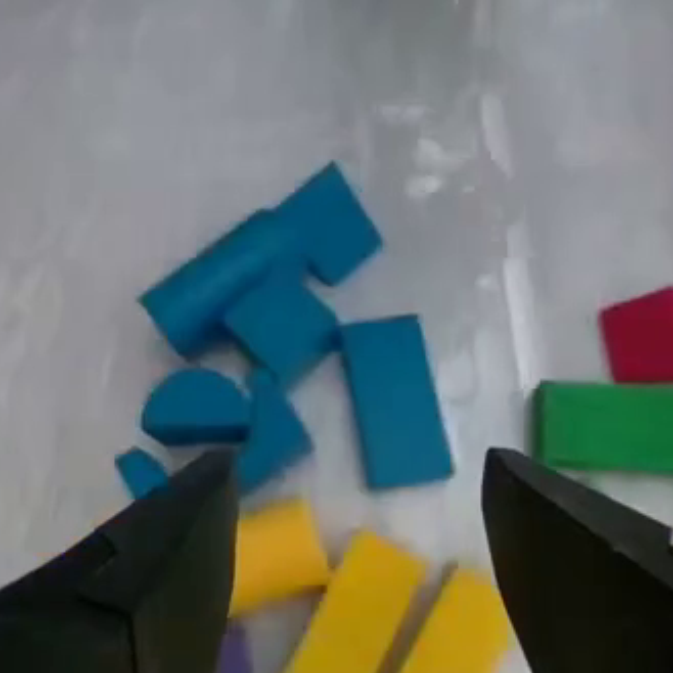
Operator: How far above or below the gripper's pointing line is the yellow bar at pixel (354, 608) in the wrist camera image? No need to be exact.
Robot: 92 millimetres down
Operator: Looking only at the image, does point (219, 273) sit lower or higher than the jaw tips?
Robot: higher
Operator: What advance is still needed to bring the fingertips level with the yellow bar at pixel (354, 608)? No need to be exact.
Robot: 75 millimetres
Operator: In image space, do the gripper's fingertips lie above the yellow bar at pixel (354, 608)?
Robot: yes
